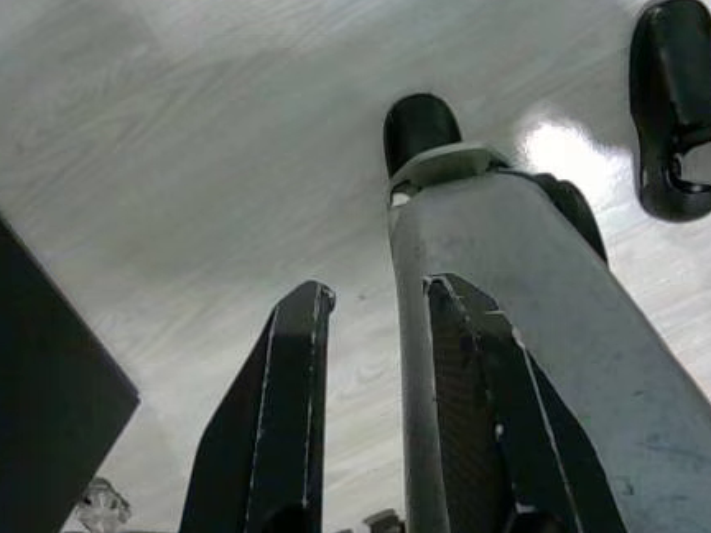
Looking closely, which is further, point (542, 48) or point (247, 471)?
point (542, 48)

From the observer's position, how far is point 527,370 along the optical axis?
0.281 feet

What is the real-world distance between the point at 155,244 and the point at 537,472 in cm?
61.2

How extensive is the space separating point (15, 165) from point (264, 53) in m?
0.263

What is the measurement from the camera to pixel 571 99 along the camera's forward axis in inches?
23.32

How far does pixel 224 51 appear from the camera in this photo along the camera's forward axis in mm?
584

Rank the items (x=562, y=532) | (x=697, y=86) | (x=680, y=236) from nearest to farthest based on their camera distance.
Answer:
1. (x=562, y=532)
2. (x=697, y=86)
3. (x=680, y=236)

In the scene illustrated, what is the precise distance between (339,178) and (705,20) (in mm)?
334

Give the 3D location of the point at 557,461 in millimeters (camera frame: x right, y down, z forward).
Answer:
(22, 21, 75)

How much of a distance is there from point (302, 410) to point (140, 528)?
77.7cm

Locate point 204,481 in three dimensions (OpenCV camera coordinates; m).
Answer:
(-0.016, 0.023, 0.073)

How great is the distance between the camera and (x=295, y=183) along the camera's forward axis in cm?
61.9

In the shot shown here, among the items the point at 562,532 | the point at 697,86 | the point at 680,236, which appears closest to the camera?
the point at 562,532

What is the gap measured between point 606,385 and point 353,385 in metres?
0.571

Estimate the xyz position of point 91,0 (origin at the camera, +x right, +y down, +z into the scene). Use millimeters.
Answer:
(-234, -236, 573)

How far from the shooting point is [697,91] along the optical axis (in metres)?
0.552

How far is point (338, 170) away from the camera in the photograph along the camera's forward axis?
2.020 ft

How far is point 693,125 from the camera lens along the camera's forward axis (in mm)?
547

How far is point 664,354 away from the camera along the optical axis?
0.463 feet

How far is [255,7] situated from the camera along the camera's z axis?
0.571 meters

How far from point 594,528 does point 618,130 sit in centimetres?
59.1

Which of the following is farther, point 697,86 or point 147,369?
point 147,369

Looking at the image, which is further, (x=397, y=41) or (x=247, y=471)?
(x=397, y=41)
